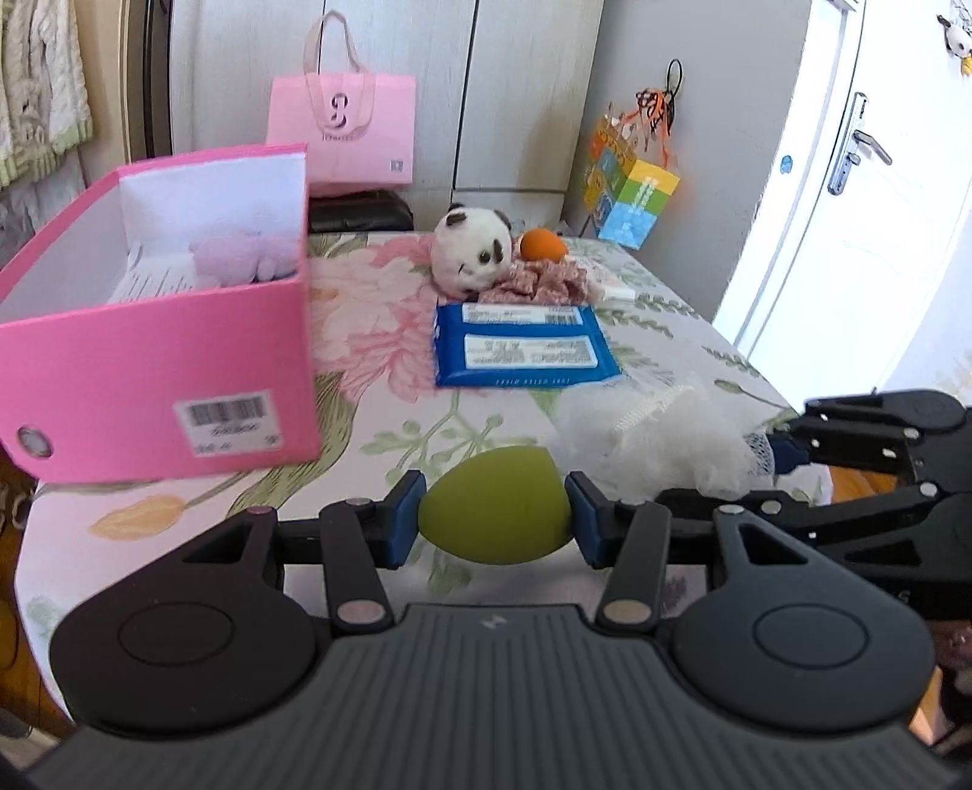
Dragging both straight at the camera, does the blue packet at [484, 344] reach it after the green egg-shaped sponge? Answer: yes
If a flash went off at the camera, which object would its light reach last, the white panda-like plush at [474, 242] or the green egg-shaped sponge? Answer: the white panda-like plush
